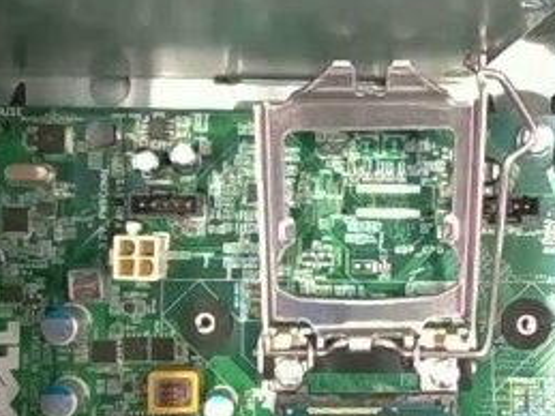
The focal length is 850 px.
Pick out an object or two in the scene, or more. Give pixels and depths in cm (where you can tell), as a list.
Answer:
- load plate [281, 224]: 19.2 cm
- wire lever [502, 196]
- green board [37, 224]: 20.1 cm

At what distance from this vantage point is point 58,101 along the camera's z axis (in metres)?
0.21

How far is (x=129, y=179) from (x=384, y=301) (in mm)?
66

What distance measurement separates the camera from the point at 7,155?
0.20m

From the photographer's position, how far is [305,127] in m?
0.19

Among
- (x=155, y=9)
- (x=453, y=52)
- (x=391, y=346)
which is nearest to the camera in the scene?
(x=155, y=9)

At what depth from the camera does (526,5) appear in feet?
0.44

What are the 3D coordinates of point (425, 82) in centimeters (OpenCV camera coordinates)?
(3.0, -2.5, 17.0)

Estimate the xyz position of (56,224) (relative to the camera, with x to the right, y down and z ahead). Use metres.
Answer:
(-0.051, 0.004, 0.201)

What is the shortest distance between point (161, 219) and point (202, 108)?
29 millimetres

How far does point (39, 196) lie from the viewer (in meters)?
0.20

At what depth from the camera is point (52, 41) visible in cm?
17.0

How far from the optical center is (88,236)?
201 mm

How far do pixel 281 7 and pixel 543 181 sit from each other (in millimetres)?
89

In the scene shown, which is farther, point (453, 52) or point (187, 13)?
point (453, 52)

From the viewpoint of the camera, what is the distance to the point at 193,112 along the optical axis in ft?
0.66

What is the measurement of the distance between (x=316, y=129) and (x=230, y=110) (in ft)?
0.08

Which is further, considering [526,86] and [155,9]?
[526,86]
